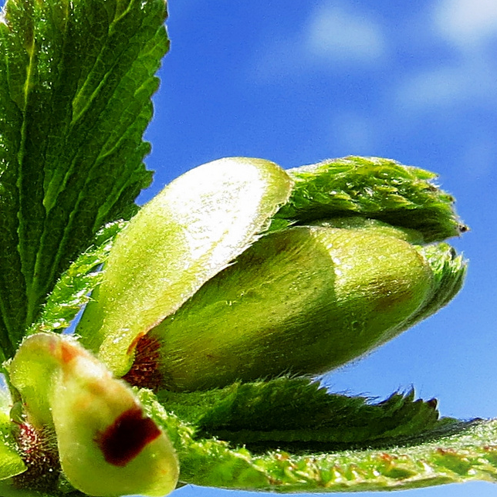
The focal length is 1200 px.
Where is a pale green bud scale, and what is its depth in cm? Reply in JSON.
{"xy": [290, 307], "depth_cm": 4.5}
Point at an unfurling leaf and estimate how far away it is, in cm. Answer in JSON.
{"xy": [28, 159], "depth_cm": 4.8}
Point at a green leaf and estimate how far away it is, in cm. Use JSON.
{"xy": [373, 464], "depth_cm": 4.0}
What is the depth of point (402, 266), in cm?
4.5
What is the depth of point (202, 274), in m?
0.044
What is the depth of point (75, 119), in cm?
4.9
